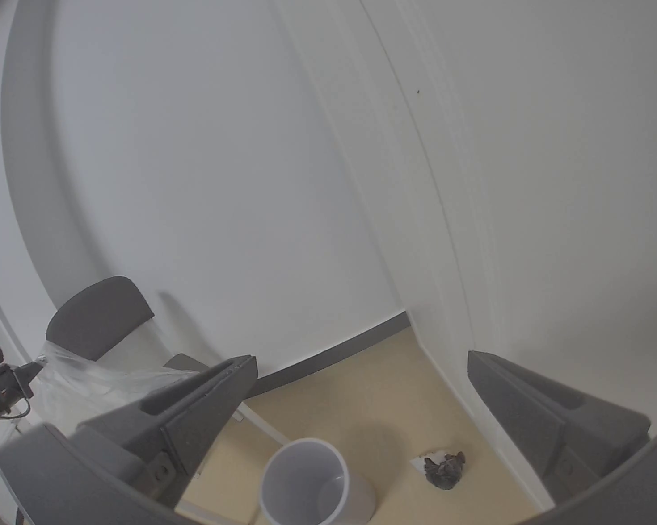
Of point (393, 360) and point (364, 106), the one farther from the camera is point (393, 360).
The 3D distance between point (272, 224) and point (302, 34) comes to 57 cm.
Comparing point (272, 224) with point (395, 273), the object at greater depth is point (272, 224).
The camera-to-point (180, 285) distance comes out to 82 cm.
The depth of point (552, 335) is 12 cm.
